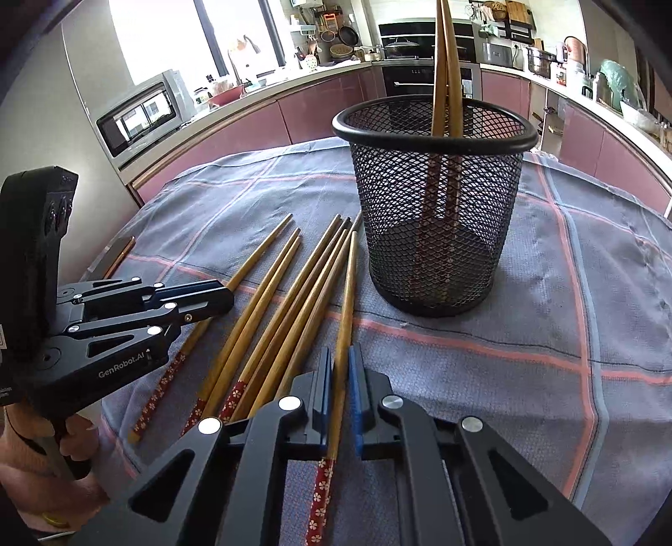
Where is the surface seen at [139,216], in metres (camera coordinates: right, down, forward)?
(-0.350, -0.130, 0.341)

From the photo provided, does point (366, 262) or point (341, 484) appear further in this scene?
point (366, 262)

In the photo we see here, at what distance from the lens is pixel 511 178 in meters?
0.07

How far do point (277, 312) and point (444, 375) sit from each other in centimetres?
10.2

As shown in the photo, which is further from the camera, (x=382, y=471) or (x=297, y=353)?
(x=297, y=353)

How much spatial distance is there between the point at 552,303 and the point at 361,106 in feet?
0.52

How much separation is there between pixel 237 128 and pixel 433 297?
0.97 meters

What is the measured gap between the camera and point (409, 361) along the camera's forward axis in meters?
0.12

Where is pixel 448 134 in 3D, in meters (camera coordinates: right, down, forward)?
(0.056, -0.079, 0.105)

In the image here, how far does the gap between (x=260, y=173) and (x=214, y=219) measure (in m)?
0.10

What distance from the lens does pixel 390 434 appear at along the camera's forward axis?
2.71 inches

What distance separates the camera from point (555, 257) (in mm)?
132

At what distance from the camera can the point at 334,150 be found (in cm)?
28.8

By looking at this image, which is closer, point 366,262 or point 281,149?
point 366,262

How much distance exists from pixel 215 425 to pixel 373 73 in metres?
2.49

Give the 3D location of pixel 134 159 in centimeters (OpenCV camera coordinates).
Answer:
(-69.9, -45.2, 59.0)

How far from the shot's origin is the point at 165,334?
0.361ft

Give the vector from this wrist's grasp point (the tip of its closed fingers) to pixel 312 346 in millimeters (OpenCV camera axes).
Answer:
(-15, -6, 12)

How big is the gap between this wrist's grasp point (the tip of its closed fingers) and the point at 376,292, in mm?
50

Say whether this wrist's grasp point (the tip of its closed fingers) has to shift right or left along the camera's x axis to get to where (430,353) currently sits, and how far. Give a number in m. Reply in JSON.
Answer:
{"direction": "right", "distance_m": 0.046}

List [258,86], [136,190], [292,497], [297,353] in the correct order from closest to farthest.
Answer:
[292,497], [297,353], [136,190], [258,86]

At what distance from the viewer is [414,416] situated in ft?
0.23

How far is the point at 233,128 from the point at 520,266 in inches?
38.05

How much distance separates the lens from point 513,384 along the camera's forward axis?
0.10 m

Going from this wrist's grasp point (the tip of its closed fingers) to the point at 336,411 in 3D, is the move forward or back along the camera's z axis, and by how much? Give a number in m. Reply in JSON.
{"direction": "back", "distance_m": 0.023}

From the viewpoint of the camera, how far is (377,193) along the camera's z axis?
0.323 ft

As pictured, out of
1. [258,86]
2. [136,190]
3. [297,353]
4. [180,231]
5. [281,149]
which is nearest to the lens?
[297,353]
